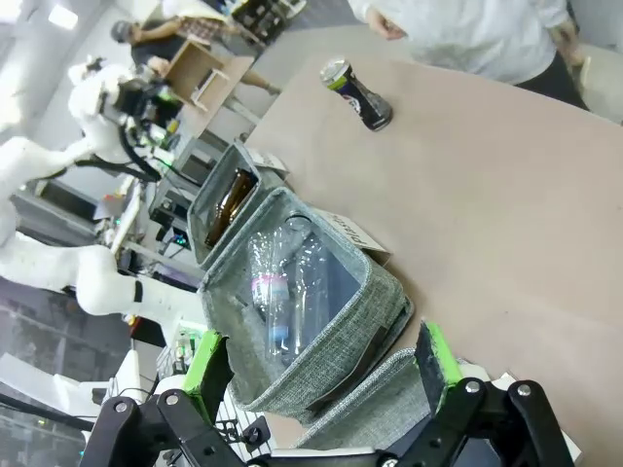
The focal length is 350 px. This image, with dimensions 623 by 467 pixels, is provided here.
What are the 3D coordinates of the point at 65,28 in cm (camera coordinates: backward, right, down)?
(-328.0, -330.7, -285.2)

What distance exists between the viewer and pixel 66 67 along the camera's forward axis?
3.633m

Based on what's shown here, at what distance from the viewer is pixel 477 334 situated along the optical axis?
12.78 inches

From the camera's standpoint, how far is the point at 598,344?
0.755ft

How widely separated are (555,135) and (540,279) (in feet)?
0.575

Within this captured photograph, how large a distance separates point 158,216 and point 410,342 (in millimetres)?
2294

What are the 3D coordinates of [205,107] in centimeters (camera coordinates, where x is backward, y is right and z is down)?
(-198.5, -64.9, -81.5)

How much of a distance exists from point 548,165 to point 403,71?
0.355m

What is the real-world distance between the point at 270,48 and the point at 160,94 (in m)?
4.583

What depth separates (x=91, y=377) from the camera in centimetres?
313.0

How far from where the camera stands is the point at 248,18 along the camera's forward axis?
4.175m

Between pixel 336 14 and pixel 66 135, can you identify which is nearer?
pixel 336 14

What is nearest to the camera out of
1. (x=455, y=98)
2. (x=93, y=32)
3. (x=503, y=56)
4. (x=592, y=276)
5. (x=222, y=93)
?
(x=592, y=276)

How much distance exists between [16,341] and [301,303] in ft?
12.856

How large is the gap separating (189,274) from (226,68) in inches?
58.35

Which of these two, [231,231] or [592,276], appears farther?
[231,231]

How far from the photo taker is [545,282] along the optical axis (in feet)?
0.958

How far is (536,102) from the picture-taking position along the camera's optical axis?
36.5cm

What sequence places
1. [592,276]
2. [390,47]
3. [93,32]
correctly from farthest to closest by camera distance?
[93,32], [390,47], [592,276]

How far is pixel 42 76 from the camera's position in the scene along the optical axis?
11.273 feet

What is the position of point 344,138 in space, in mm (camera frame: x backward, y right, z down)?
(-633, 58, -190)

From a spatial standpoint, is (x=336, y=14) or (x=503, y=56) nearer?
(x=503, y=56)

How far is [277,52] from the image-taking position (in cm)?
411.9
